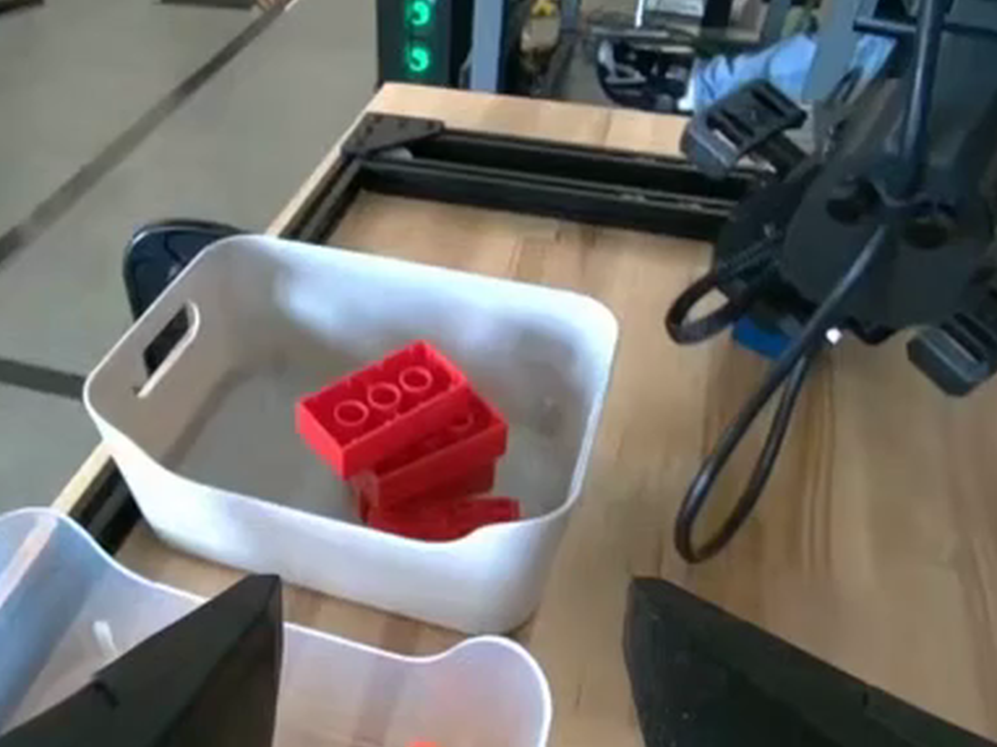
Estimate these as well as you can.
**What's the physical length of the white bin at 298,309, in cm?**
About 21.8 centimeters

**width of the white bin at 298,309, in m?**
About 0.153 meters

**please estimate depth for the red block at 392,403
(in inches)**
About 13.5 inches

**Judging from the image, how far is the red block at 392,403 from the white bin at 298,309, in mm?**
About 111 millimeters

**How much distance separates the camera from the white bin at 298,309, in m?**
About 0.426 meters

